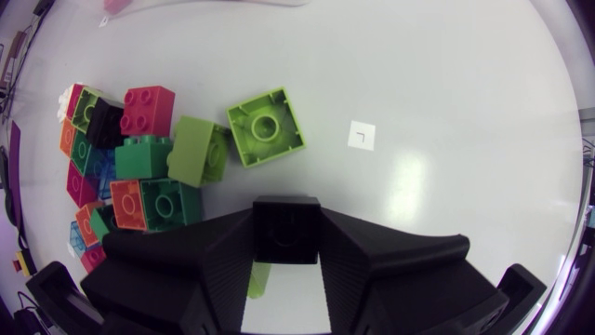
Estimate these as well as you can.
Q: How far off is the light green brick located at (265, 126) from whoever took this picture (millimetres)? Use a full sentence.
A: The light green brick located at (265, 126) has a depth from the camera of 104 millimetres.
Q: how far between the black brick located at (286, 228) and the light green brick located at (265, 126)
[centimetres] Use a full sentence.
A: distance from the black brick located at (286, 228) to the light green brick located at (265, 126) is roughly 5.1 centimetres
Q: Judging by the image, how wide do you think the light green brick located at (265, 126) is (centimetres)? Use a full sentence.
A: A gripper closing on the light green brick located at (265, 126) needs an opening of about 3.1 centimetres.
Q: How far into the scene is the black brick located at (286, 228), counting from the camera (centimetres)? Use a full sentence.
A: The black brick located at (286, 228) lies at roughly 9.8 centimetres from the camera.
